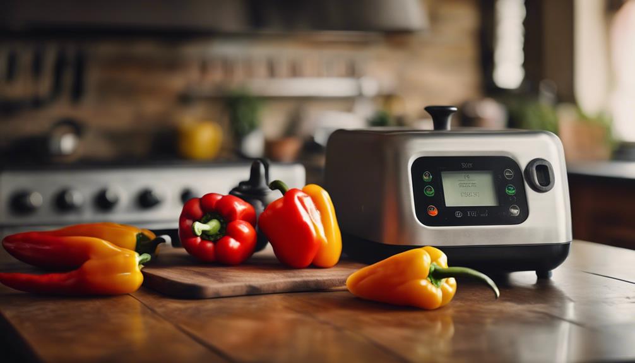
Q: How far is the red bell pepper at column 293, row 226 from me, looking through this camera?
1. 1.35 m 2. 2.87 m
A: 1.
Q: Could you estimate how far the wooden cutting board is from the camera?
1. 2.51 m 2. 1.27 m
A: 2.
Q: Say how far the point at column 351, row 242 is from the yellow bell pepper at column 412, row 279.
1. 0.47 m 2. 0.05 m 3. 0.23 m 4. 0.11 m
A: 3.
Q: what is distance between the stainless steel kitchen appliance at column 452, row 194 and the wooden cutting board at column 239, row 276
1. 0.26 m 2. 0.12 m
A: 1.
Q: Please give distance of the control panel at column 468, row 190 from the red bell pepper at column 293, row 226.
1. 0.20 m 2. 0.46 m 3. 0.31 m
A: 1.
